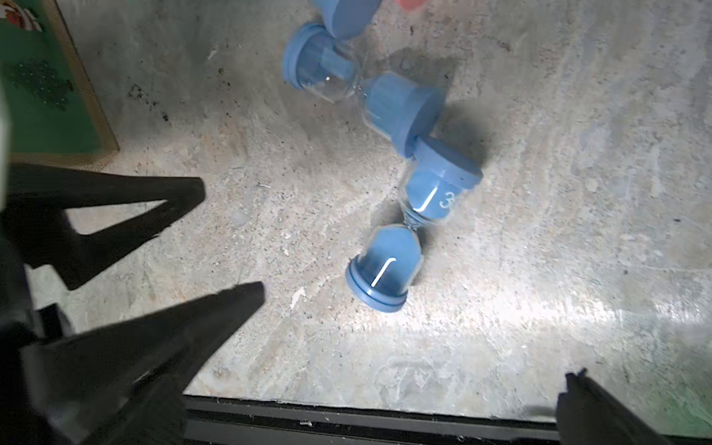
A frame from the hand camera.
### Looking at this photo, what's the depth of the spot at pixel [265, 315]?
Close to 34.4 cm.

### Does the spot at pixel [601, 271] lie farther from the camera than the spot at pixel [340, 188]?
no

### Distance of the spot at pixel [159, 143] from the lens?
I'd say 37.2 cm.

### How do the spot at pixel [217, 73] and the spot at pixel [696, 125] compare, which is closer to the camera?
Should be the spot at pixel [696, 125].

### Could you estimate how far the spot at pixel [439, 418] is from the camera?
It's about 28.4 cm away.

